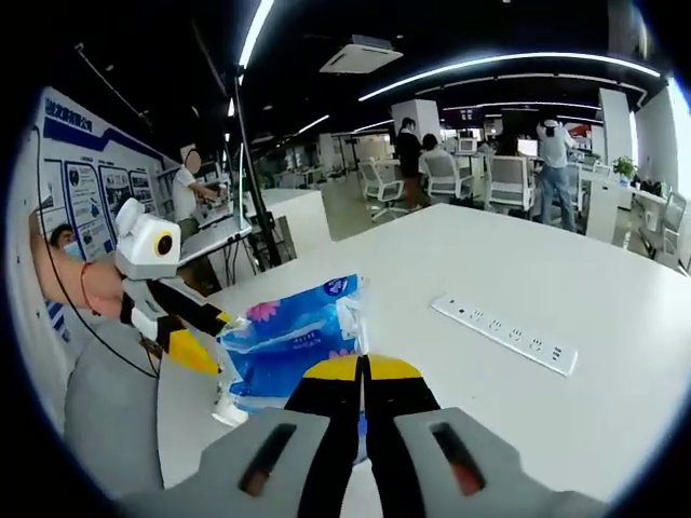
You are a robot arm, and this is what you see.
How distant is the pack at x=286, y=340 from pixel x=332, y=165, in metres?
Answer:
roughly 5.832 metres
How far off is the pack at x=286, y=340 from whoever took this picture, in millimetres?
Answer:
I'd say 138 millimetres.
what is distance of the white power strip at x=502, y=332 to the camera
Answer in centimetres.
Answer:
30.4 centimetres, roughly.
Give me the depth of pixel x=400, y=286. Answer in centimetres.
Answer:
Its depth is about 49.1 centimetres.
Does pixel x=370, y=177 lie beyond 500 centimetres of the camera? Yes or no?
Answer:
no
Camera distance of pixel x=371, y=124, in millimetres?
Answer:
5360 millimetres or so.
